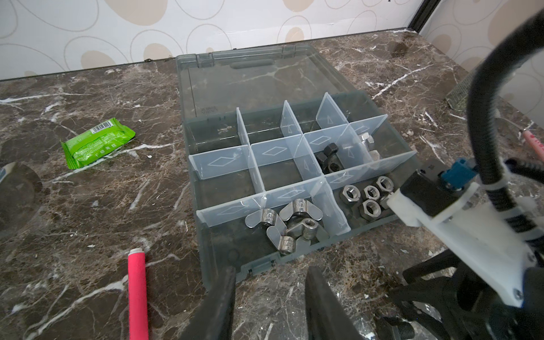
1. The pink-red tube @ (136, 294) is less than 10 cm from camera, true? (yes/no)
No.
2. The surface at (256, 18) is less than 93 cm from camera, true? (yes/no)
Yes.
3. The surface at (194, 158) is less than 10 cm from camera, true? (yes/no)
No.
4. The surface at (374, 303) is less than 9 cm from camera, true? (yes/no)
No.
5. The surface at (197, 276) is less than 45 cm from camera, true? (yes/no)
Yes.
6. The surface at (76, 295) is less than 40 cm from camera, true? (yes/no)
Yes.
